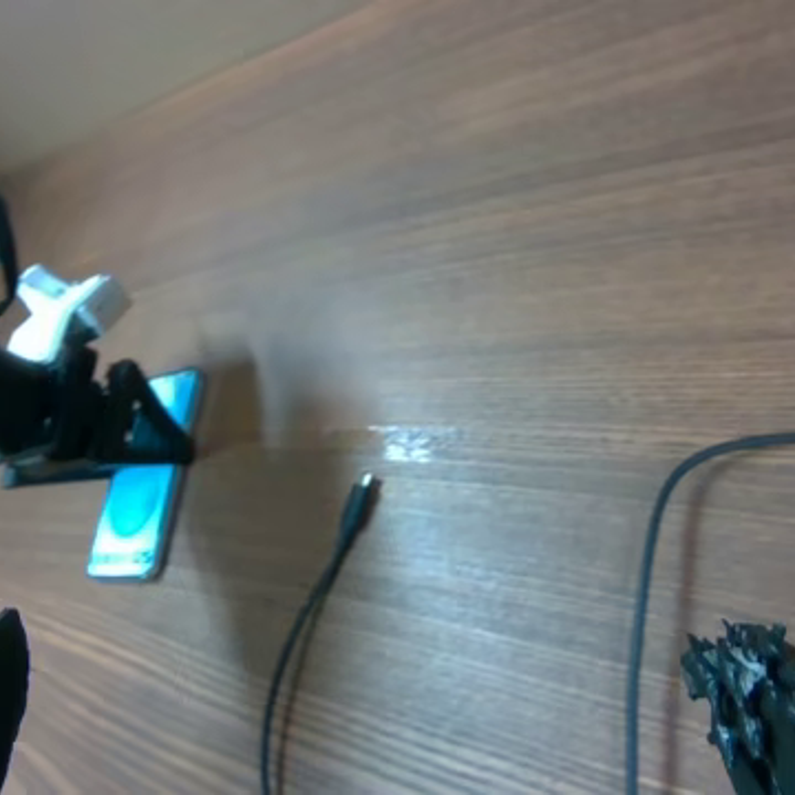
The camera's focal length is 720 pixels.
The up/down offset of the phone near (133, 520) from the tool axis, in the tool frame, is 19.5 cm down.
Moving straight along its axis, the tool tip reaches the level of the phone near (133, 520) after 31.6 cm.
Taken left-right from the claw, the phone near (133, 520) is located 15.8 cm to the left.
